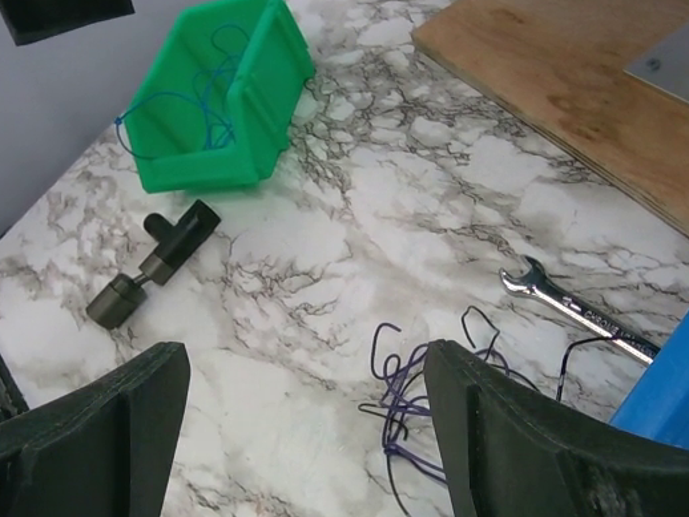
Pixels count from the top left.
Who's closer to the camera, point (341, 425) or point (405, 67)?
Point (341, 425).
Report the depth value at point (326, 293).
35.9 cm.
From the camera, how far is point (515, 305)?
30.2 cm.
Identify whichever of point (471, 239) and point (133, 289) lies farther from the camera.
Point (133, 289).
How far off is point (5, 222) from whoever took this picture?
62.8 cm.
